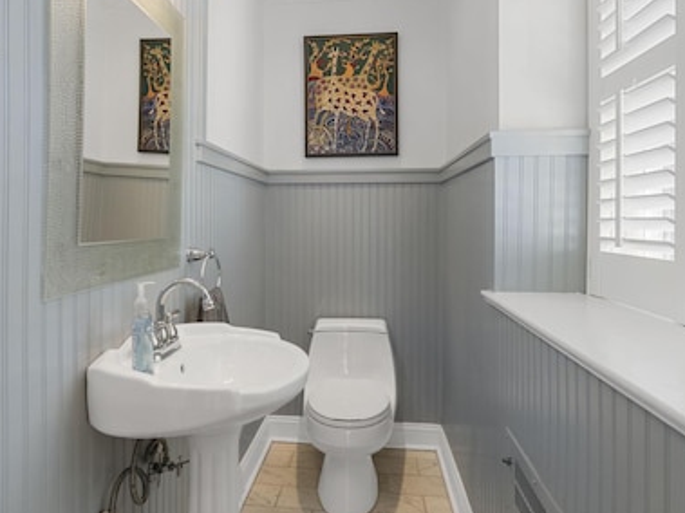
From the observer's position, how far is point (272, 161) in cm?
250

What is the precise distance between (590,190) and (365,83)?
52.8 inches

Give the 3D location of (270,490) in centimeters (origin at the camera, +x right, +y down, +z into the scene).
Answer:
(-32, 99, 211)

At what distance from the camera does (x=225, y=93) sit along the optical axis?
1.84m

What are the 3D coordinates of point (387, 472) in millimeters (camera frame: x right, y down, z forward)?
(202, 986, 2285)

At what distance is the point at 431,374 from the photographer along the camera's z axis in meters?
2.50

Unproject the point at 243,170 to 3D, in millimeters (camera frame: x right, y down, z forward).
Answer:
(-443, -387, 2042)

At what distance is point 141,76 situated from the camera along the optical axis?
119 cm

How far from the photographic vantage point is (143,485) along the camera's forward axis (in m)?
1.22

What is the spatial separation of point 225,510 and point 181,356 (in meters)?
0.38

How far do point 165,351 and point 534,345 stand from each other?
899 millimetres

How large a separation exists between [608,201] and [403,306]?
1.26m

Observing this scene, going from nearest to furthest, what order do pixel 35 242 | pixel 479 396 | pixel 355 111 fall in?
pixel 35 242 → pixel 479 396 → pixel 355 111

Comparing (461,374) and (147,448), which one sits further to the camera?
(461,374)

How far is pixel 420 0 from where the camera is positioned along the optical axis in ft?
7.77

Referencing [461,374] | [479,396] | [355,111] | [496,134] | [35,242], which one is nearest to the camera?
[35,242]

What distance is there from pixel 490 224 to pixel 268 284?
4.34ft

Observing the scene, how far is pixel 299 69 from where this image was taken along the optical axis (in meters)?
2.45

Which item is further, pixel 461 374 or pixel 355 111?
pixel 355 111

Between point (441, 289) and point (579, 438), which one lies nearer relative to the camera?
point (579, 438)

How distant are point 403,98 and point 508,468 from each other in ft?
5.84

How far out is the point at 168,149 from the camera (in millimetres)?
1349

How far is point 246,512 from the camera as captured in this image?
1948 mm
